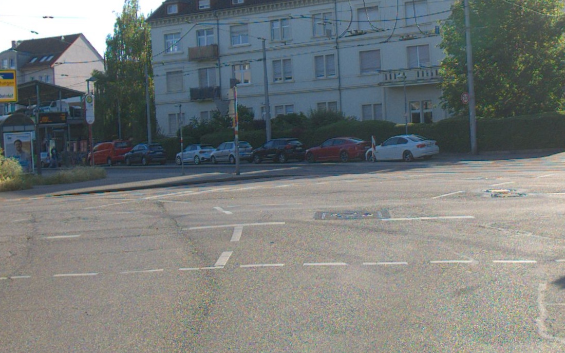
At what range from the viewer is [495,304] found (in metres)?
7.04

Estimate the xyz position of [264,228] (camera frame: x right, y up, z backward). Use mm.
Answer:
(-272, -740, -12567)

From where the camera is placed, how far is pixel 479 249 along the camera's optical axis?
9.93 meters

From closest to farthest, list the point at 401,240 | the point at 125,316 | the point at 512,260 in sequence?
the point at 125,316, the point at 512,260, the point at 401,240

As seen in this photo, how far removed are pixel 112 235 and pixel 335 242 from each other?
12.9ft

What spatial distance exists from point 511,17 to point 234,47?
114ft

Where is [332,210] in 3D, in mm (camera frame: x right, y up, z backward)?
(899, -571, -14788)

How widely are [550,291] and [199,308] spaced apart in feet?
10.5

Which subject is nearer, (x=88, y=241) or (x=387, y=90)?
(x=88, y=241)

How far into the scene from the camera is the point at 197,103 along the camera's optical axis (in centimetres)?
7970

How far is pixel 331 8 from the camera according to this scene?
71237 millimetres

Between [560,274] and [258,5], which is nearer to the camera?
[560,274]

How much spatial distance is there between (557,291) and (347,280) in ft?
6.71

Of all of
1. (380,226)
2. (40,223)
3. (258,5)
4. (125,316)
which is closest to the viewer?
(125,316)

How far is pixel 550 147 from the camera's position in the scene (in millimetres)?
42685

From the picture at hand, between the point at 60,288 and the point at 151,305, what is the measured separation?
162 centimetres

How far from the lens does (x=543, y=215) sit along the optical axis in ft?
42.4

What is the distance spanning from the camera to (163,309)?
24.3 feet

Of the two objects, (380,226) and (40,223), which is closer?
(380,226)

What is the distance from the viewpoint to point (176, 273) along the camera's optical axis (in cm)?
915

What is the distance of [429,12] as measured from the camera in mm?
66532

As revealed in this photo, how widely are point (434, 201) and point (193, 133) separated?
53.8m

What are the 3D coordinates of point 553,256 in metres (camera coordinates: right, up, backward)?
(3.05, -0.86, -9.24)
